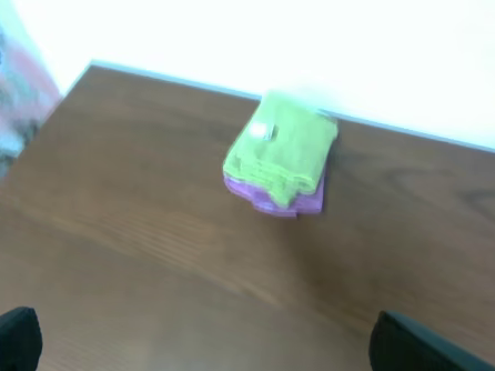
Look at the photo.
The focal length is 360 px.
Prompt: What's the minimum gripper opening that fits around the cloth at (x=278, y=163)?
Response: Looks like 120 mm.

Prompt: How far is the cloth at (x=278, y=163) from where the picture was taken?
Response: About 478 mm from the camera.

